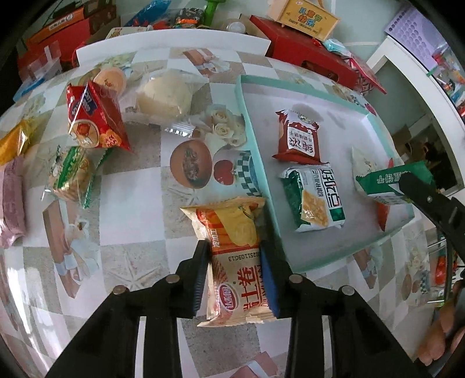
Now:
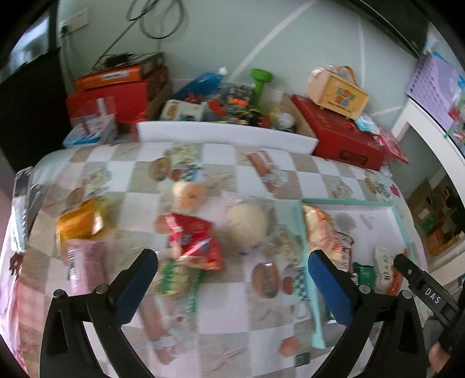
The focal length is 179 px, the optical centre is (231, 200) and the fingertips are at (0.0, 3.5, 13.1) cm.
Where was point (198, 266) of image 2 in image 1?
[92, 140]
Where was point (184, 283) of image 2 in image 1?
[80, 169]
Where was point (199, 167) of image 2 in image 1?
[128, 66]
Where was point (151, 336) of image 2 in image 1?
[56, 256]
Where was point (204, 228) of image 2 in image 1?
[97, 92]
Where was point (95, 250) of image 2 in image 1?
[14, 165]
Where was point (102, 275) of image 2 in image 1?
[20, 190]
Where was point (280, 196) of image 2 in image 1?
[217, 80]
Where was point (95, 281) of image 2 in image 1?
[11, 196]
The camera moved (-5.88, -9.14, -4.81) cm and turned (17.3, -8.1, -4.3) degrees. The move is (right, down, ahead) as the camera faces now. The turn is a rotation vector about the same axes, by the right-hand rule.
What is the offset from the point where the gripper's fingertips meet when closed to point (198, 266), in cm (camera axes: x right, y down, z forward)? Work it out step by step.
Match in image 1: (92, 140)
Lens distortion: too large to triangulate
Estimated depth ≈ 18.1 cm
Right of the camera ≈ -3.5 cm
Down from the camera ≈ 7.1 cm
From the fingertips = (right, down, depth) - fingertips = (-3.5, 7.1, 18.1) - (0.0, 3.5, 13.1) = (-3.5, 3.6, 5.0) cm
Between the fingers? no
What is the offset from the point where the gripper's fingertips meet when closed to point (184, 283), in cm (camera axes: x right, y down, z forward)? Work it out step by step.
Match in image 1: (80, 169)
Lens distortion: too large to triangulate
Estimated depth ≈ 18.2 cm
Right of the camera ≈ -5.4 cm
Down from the camera ≈ 9.3 cm
From the fingertips = (right, down, depth) - fingertips = (-5.4, 9.3, 18.2) - (0.0, 3.5, 13.1) = (-5.4, 5.8, 5.1) cm
Between the fingers? no
